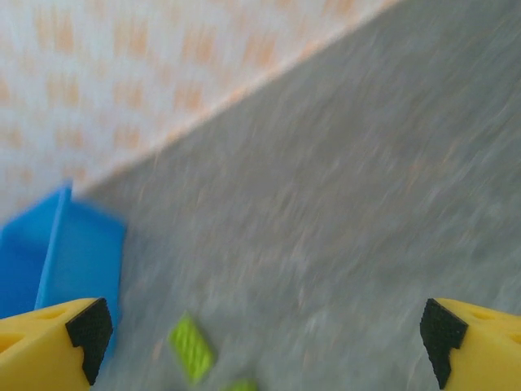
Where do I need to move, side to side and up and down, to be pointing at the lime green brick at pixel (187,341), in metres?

0.086 left, 0.233 down

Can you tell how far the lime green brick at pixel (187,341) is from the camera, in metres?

0.355

